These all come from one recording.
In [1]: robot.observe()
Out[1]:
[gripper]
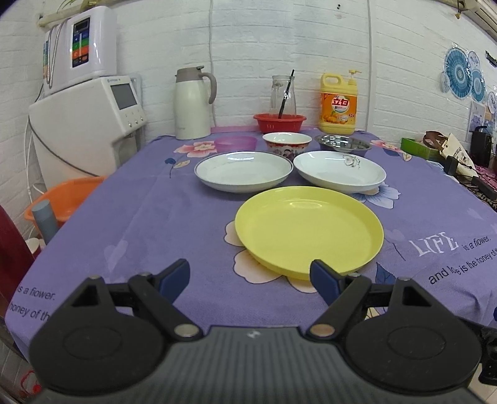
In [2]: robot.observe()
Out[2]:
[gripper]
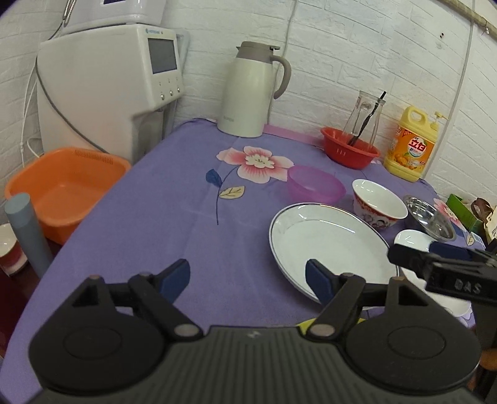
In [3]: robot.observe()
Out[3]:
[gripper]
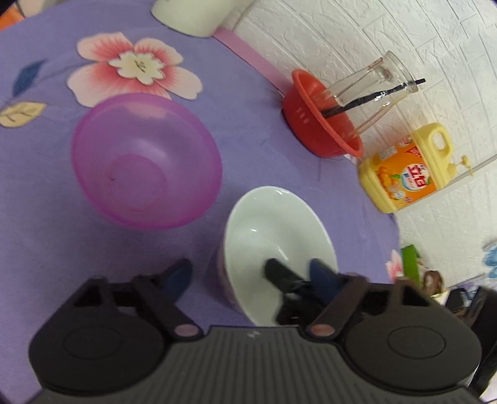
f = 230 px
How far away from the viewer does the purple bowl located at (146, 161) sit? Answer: roughly 16.6 centimeters
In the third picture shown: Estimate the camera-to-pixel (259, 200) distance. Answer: roughly 16.6 centimeters
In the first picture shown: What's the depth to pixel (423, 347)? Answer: roughly 4.2 centimeters
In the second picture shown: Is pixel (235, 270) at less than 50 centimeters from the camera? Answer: yes
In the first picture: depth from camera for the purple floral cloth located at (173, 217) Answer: roughly 31.5 centimeters
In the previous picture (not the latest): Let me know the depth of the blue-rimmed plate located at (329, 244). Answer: roughly 29.1 centimeters
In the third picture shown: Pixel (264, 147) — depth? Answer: roughly 28.1 centimeters
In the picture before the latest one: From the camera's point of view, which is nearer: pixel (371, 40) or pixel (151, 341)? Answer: pixel (151, 341)
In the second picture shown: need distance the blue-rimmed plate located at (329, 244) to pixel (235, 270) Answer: roughly 12.9 centimeters
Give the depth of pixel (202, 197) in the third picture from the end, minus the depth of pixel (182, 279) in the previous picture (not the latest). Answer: 24.2 centimeters
